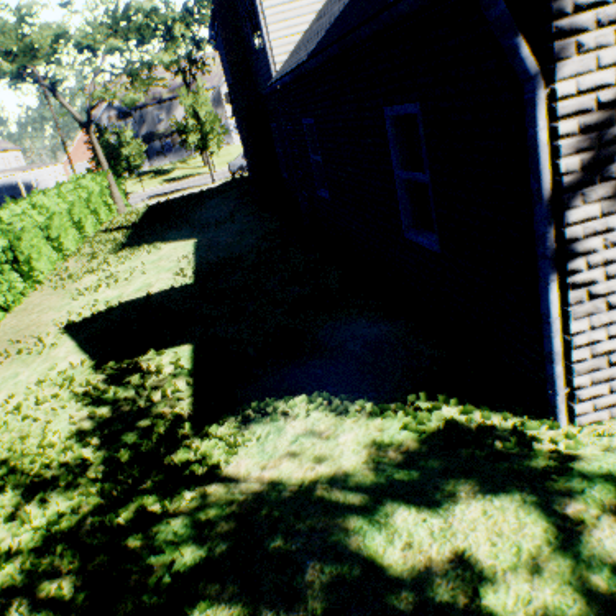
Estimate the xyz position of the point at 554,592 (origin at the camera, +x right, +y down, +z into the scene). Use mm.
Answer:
(1228, 1444, 2841)

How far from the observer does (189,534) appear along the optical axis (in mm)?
3864

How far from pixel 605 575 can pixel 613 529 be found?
311mm

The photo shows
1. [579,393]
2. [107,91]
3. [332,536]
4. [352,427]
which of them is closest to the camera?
[332,536]

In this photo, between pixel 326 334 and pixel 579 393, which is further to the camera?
pixel 326 334

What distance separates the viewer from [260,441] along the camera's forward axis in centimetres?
494

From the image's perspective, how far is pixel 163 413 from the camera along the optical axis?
20.0 feet

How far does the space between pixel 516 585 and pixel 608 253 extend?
2316mm

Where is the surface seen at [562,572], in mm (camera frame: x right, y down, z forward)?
(1307, 1383, 2929)

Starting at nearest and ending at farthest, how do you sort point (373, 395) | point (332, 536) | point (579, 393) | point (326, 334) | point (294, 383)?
1. point (332, 536)
2. point (579, 393)
3. point (373, 395)
4. point (294, 383)
5. point (326, 334)

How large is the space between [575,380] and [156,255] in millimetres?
12651

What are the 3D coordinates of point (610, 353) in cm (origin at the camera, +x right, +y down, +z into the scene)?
(220, 34, 419)

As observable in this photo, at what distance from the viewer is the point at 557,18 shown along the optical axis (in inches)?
131

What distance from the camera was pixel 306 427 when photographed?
4.92 m

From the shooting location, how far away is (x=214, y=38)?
967 inches

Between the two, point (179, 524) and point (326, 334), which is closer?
point (179, 524)

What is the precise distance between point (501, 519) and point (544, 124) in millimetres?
2473

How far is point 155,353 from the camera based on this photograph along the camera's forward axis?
25.9 feet

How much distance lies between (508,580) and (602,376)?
6.54 ft

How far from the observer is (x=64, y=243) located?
61.6 feet

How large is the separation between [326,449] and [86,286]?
429 inches

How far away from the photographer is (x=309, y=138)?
11.0m

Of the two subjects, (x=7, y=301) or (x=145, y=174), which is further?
(x=145, y=174)
